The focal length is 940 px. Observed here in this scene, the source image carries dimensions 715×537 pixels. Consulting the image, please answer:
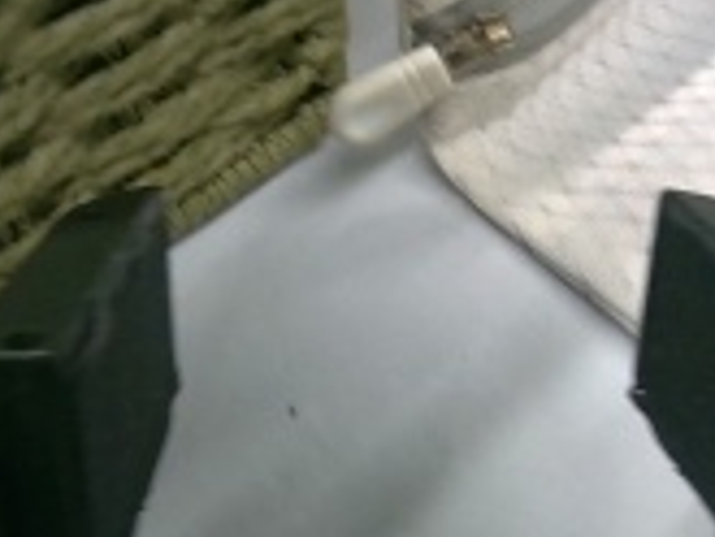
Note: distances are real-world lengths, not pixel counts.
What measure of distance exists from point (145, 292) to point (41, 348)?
2.2 cm

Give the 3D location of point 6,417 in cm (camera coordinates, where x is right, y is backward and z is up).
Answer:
(-2.7, -7.2, -1.2)

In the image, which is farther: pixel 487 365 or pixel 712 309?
pixel 487 365

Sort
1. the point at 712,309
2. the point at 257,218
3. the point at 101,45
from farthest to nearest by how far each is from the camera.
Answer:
the point at 257,218
the point at 101,45
the point at 712,309

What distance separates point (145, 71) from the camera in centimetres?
12.4

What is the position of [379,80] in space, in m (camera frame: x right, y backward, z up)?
(0.004, -0.158, 0.031)

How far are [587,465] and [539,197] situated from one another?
0.151 ft

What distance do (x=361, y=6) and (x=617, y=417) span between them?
92 mm

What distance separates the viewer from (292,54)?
0.473 ft

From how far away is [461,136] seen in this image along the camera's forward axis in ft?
0.534

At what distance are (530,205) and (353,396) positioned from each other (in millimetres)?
44

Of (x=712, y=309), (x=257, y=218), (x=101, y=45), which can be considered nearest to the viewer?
(x=712, y=309)

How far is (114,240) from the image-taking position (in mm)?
91

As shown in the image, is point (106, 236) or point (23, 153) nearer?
point (106, 236)

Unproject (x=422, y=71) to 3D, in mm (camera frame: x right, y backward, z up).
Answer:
(11, -157, 32)

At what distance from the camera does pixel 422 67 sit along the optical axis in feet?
0.515

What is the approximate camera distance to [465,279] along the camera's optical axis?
149 millimetres

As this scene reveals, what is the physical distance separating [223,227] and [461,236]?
0.039 meters

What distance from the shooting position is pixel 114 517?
8.1cm

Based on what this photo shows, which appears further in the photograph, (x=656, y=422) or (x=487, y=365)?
(x=487, y=365)

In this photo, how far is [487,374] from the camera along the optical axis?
5.52 inches

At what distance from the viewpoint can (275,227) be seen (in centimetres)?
15.4

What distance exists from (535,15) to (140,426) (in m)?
0.109
